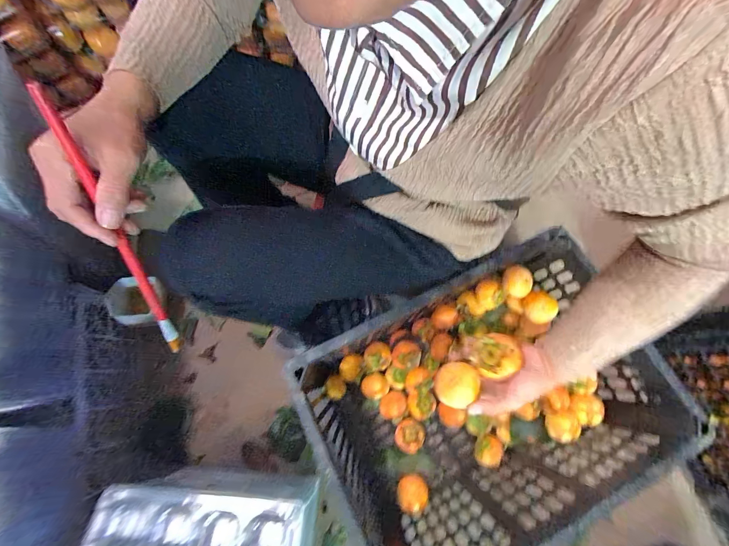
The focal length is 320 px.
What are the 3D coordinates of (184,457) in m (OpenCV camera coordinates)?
(-0.344, 0.354, 0.605)

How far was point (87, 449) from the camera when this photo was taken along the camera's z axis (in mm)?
513

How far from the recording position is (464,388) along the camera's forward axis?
1.298ft

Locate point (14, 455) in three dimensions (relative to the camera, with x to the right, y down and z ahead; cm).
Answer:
(-45.4, 23.6, 40.9)

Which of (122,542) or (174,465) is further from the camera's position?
(174,465)

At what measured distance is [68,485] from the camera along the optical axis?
1.544 ft

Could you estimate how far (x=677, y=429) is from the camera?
438 millimetres

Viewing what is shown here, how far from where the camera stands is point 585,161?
0.182 metres

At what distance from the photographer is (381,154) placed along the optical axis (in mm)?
297

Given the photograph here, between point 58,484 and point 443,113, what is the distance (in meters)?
0.692

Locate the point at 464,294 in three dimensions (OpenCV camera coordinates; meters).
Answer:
(0.204, 0.043, 0.646)

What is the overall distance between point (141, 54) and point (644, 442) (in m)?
0.765

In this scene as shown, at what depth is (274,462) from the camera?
62.0 cm

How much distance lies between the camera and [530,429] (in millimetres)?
584

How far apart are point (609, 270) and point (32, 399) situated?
2.478 ft

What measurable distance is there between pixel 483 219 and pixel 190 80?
1.231 feet

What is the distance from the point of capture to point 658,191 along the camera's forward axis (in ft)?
0.640

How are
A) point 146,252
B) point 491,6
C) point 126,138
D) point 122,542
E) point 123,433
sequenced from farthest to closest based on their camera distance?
point 123,433
point 122,542
point 146,252
point 126,138
point 491,6

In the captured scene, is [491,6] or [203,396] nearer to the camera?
[491,6]

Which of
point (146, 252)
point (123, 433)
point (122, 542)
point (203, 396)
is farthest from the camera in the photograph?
point (203, 396)

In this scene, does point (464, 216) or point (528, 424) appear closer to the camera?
point (464, 216)

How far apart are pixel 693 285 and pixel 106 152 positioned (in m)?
0.505

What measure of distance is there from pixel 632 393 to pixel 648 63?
0.582m
